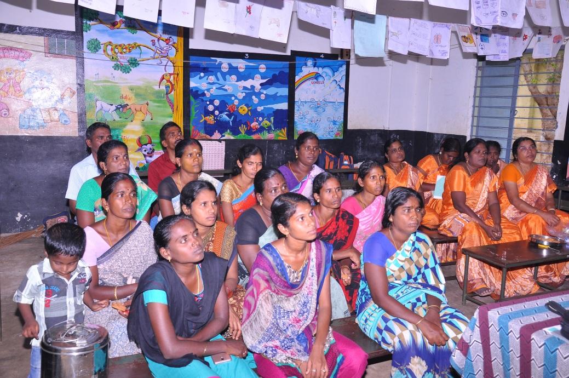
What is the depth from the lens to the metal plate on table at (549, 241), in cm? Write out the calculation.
Edge pixels: (529, 240), (564, 242)
Physical size parallel to the image plane: about 35.9 cm
Apparent size = sqrt((564 - 529)^2 + (242 - 240)^2) = 35 px
Focal length: about 480 px
Depth = focal length * physical size / apparent size = 480 * 35.9 / 35 = 492.3 cm
